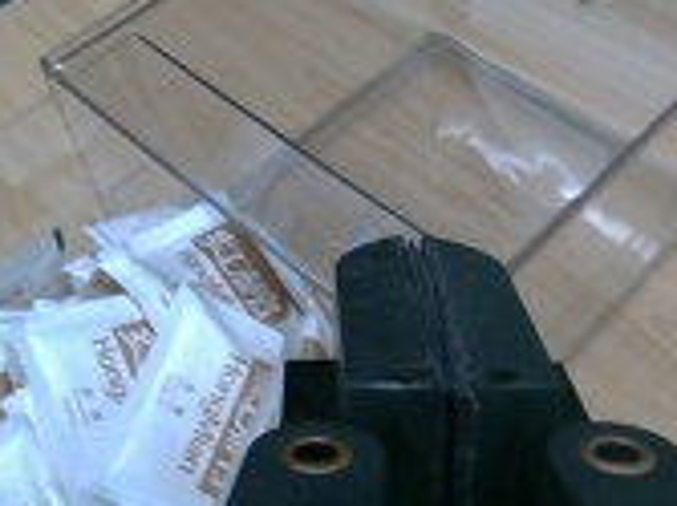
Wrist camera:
How far back from the lens is the sachets located at column 42, row 418 in inches? Number only.
9.6
How distant is the sachets located at column 42, row 418 from the spot at pixel column 87, row 350 in inches? Number only.
1.0
please estimate depth for the spot at pixel column 456, row 402
(Unit: inches) Number only.
3.2
How far off is the spot at pixel column 160, row 374 from whoever took this picture in inches? Number only.
9.9
The spot at pixel column 87, row 350 is less than 8 in from camera, true? Write 1 for yes and 0 for no.
0
depth from camera for the spot at pixel column 666, row 342
(Unit: inches) Number only.
12.6
